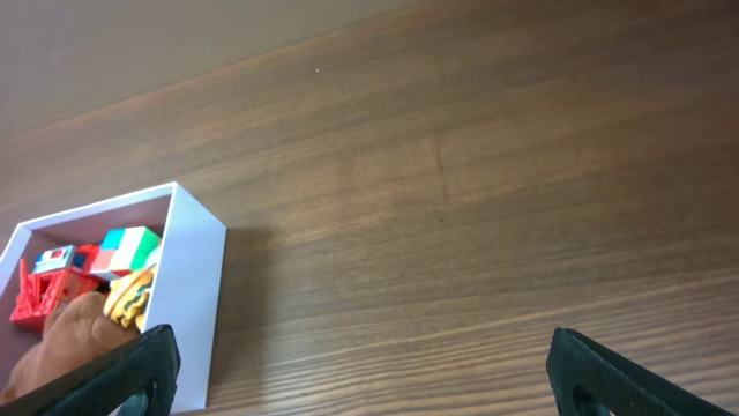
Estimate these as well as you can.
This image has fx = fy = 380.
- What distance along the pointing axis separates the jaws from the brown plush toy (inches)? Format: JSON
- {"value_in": 6.3}
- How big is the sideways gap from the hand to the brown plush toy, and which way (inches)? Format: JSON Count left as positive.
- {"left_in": 9.2}
